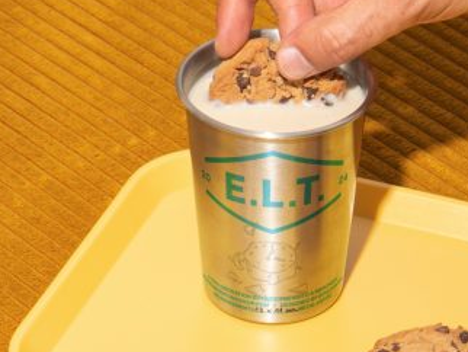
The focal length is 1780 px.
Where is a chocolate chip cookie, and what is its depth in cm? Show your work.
Position in the image: (269, 80)
Endpoints: (214, 72), (345, 88)
Size in the image = sqrt((345 - 214)**2 + (88 - 72)**2) = 132 px
Actual size ~ 5.9 cm
Distance from the camera = focal length * actual size / size in the image = 1780 * 5.9 / 132 = 79.6 cm
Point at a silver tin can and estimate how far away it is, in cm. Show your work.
Position in the image: (273, 204)
Endpoints: (256, 32), (282, 320)
Size in the image = sqrt((282 - 256)**2 + (320 - 32)**2) = 289 px
Actual size ~ 13.1 cm
Distance from the camera = focal length * actual size / size in the image = 1780 * 13.1 / 289 = 80.7 cm
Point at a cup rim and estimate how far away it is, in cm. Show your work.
Position in the image: (272, 134)
Endpoints: (176, 89), (371, 102)
Size in the image = sqrt((371 - 176)**2 + (102 - 89)**2) = 195 px
Actual size ~ 8.8 cm
Distance from the camera = focal length * actual size / size in the image = 1780 * 8.8 / 195 = 80.3 cm
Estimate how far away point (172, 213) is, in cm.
89.2
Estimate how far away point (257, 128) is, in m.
0.78
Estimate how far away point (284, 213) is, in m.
0.80
